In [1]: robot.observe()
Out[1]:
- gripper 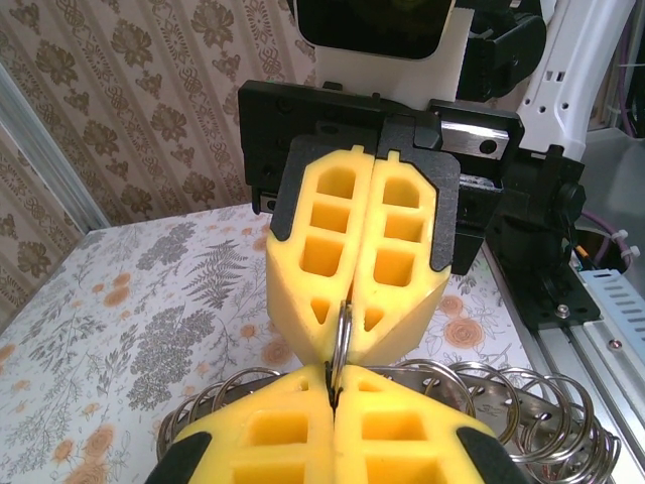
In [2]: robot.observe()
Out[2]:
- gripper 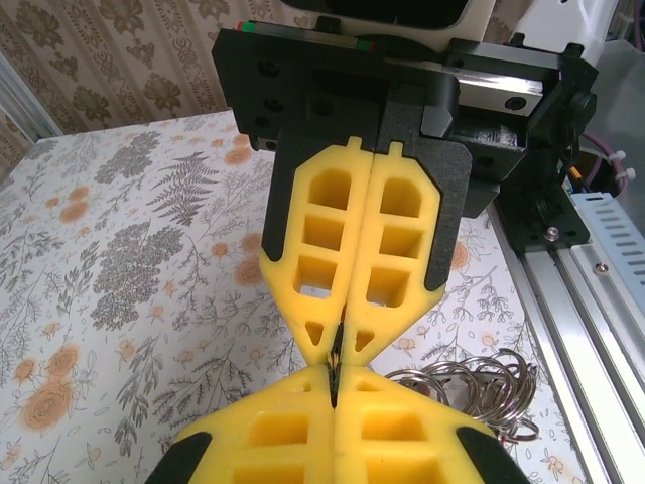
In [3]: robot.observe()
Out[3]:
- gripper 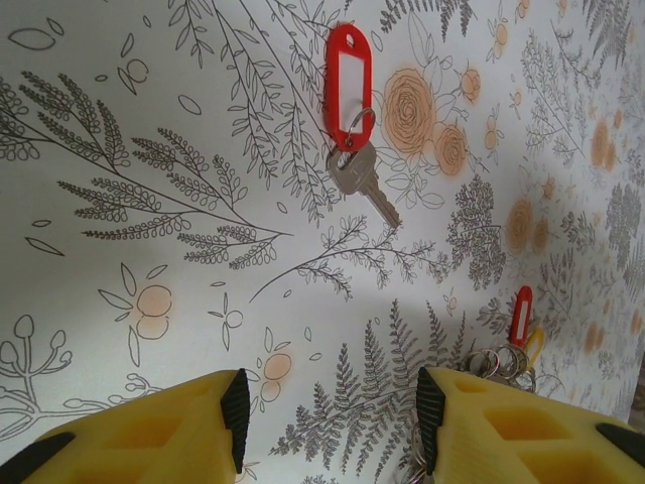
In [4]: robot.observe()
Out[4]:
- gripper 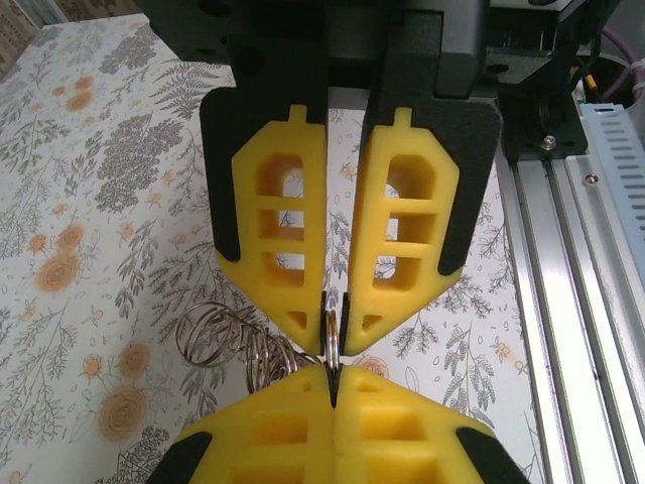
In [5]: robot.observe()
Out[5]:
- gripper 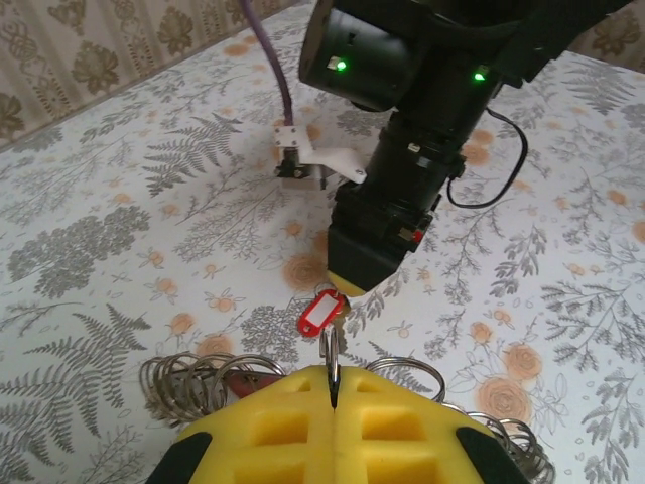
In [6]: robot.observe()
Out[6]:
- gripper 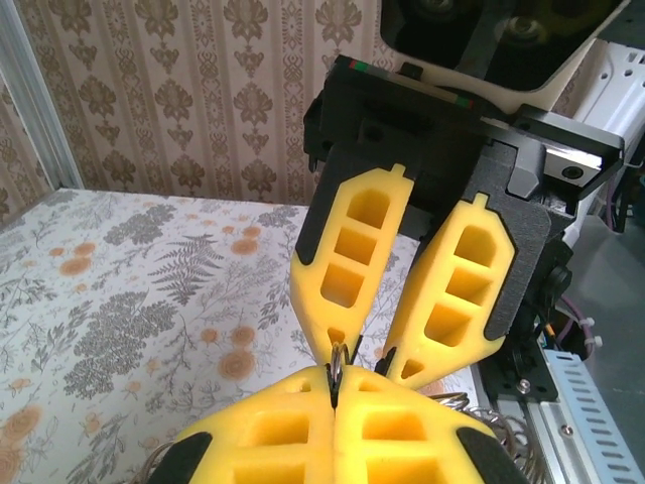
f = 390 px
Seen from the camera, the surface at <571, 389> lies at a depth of 41.0 centimetres.
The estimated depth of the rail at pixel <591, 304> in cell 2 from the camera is 33.5 centimetres.
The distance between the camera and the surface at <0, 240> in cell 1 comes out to 64.8 centimetres.
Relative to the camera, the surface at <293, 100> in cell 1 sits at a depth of 13.3 centimetres.
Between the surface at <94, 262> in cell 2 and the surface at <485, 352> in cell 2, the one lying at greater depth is the surface at <94, 262> in cell 2.
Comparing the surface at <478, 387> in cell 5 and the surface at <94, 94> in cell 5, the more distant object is the surface at <94, 94> in cell 5.
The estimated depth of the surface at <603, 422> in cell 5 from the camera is 28.9 centimetres.
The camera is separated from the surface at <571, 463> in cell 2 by 26.3 centimetres.
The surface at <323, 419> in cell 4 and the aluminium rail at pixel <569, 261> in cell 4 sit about 32.2 centimetres from each other.
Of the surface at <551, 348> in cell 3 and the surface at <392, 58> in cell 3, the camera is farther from the surface at <551, 348> in cell 3.
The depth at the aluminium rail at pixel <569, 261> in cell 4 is 31.9 centimetres.
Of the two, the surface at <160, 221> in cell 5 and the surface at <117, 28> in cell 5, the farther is the surface at <117, 28> in cell 5.
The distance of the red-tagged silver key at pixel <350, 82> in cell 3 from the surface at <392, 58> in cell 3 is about 3.2 centimetres.
